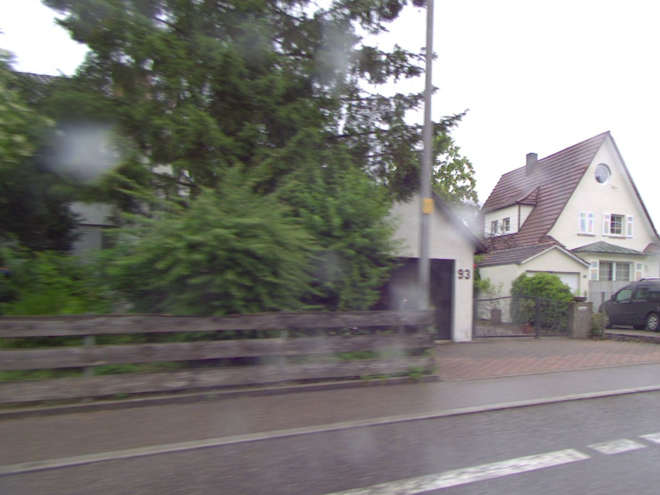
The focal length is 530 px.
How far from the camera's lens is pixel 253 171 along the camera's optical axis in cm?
846

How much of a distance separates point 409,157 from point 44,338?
6.70 m

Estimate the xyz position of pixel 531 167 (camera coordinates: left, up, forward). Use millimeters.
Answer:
(-14176, 5512, 36166)

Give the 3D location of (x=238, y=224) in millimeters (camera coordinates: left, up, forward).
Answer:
(1085, 266, 6690)

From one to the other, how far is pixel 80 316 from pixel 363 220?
13.6 feet

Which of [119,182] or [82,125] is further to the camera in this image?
[82,125]

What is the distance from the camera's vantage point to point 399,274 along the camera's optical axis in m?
13.5

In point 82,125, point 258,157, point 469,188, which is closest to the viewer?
point 258,157

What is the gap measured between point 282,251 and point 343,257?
1.57 metres

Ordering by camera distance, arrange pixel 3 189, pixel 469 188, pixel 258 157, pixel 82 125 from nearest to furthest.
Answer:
1. pixel 258 157
2. pixel 3 189
3. pixel 82 125
4. pixel 469 188

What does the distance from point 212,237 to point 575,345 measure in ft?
23.5

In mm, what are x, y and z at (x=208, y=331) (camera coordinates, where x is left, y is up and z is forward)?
(1463, -992, 6732)

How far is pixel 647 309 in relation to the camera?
17006 mm

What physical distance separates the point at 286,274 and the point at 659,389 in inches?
197

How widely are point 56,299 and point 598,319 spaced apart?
42.7 feet

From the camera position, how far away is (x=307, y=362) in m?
6.43

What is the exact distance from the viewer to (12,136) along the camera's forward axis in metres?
7.57

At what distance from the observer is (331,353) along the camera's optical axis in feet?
23.9

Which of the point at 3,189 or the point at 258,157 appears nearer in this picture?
the point at 258,157

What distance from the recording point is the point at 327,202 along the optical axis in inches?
323

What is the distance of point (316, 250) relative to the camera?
8.39m

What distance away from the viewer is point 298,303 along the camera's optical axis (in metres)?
7.77

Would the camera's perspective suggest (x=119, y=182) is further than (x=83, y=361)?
Yes
